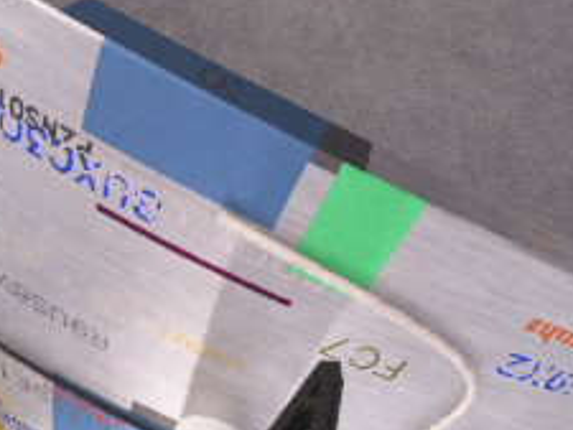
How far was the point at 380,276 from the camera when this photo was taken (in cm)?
25.2

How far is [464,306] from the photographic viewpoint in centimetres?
25.3

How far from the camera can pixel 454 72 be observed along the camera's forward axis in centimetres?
88.5

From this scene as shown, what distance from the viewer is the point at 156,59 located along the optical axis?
0.732 ft

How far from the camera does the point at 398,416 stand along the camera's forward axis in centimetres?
31.5

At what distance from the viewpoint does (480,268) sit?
0.779 ft

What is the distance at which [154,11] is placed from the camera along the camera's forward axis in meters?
0.960

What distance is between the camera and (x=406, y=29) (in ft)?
2.833

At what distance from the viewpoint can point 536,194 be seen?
982 millimetres
